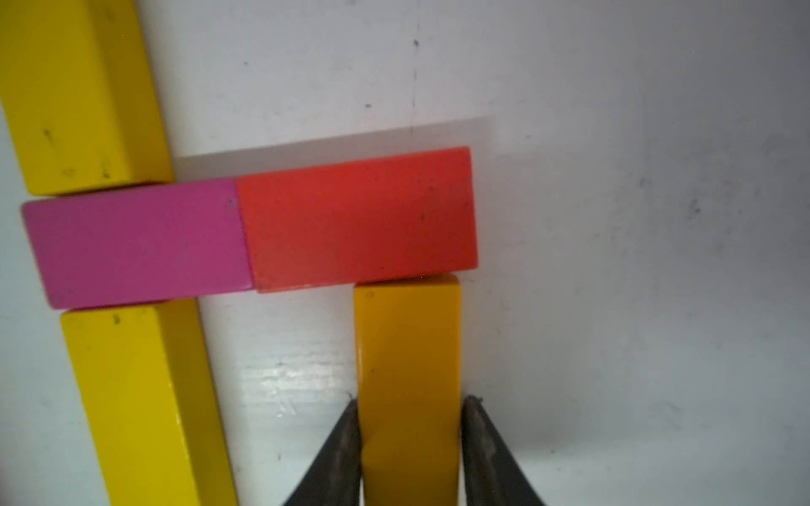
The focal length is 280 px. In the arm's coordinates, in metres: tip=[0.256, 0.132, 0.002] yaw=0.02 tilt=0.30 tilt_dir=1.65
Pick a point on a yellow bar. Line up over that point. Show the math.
Yellow bar: at (136, 348)
Going straight down, the gripper lands at: (418, 416)
Error right in the picture ≈ -0.076 m
Error up in the picture ≈ 0.029 m
Picture right, in the arm's axes = (cos(yaw), sin(yaw)) = (cos(0.02), sin(0.02)) = (1.000, 0.020)
Picture up, in the arm's axes = (-sin(yaw), cos(yaw)) = (-0.020, 1.000)
Move = error right · picture right + error up · picture up = -0.076 · (1.000, 0.020) + 0.029 · (-0.020, 1.000) = (-0.077, 0.027) m
New position = tip + move = (0.256, 0.132) + (-0.077, 0.027) = (0.179, 0.159) m
Length of the move = √((-0.077)² + 0.027²) = 0.082 m
Lined up before the move (within 0.02 m)? 0.082 ≥ 0.02, so no
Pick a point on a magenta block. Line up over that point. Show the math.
Magenta block: at (147, 243)
Going straight down, the gripper lands at: (418, 416)
Error right in the picture ≈ -0.068 m
Error up in the picture ≈ 0.055 m
Picture right, in the arm's axes = (cos(yaw), sin(yaw)) = (cos(0.02), sin(0.02)) = (1.000, 0.020)
Picture up, in the arm's axes = (-sin(yaw), cos(yaw)) = (-0.020, 1.000)
Move = error right · picture right + error up · picture up = -0.068 · (1.000, 0.020) + 0.055 · (-0.020, 1.000) = (-0.069, 0.054) m
New position = tip + move = (0.256, 0.132) + (-0.069, 0.054) = (0.187, 0.186) m
Length of the move = √((-0.069)² + 0.054²) = 0.088 m
Lined up before the move (within 0.02 m)? 0.088 ≥ 0.02, so no
